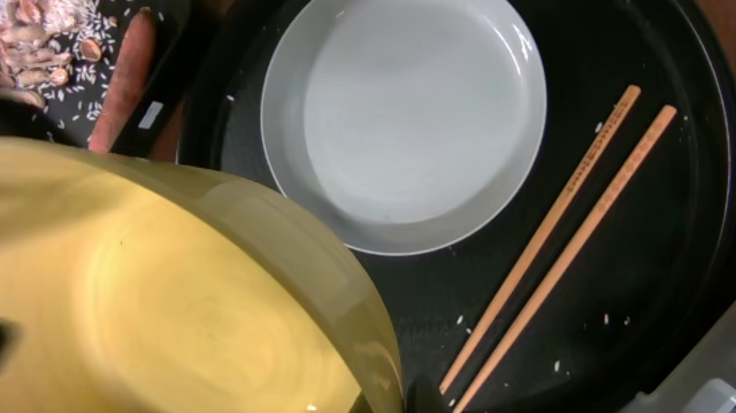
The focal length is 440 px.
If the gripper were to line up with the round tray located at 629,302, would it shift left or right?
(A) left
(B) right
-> (B)
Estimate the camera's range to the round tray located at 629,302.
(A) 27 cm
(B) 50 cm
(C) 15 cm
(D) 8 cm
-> (A)
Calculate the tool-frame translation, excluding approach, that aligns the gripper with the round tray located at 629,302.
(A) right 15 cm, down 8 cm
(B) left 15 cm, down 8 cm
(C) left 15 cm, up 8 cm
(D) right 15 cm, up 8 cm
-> (A)
